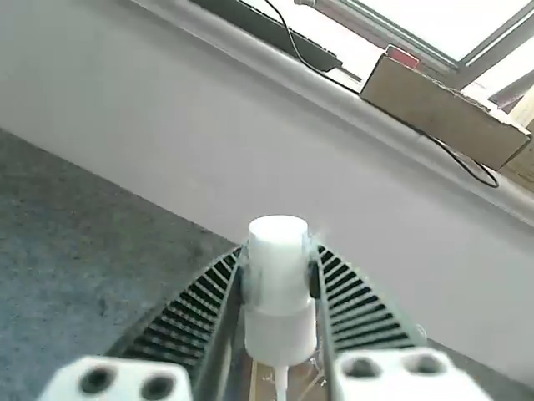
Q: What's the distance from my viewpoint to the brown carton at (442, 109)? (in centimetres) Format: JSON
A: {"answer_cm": 45.1}
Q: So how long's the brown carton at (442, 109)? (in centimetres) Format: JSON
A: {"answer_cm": 20.7}
